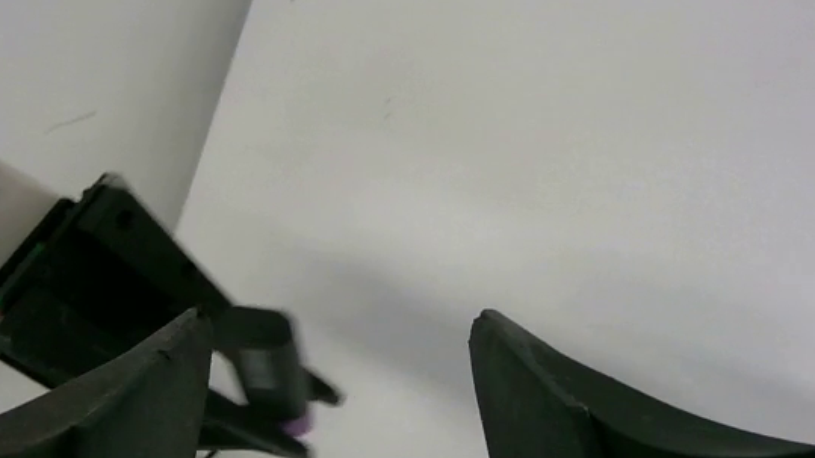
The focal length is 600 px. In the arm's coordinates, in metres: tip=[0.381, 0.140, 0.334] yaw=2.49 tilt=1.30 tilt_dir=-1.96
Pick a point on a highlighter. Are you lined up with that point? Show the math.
Highlighter: pixel (266, 363)
Going straight down, the gripper lands at: (706, 393)
Offset right in the image ≈ -0.046 m
Offset up in the image ≈ -0.006 m (measured parallel to the ground, though from here the point appears above the landing spot)
Image right, in the arm's axes = (cos(yaw), sin(yaw)) = (cos(2.49), sin(2.49)) = (-0.795, 0.606)
Image up, in the arm's axes = (-sin(yaw), cos(yaw)) = (-0.606, -0.795)
Move = offset right × image right + offset up × image up = -0.046 × (-0.795, 0.606) + (-0.006) × (-0.606, -0.795) = (0.040, -0.023) m
Target = tip + move = (0.381, 0.140) + (0.040, -0.023) = (0.421, 0.117) m
Length of the move = √(0.040² + (-0.023)²) = 0.046 m
Lined up (within 0.02 m)? 0.046 ≥ 0.02, so no
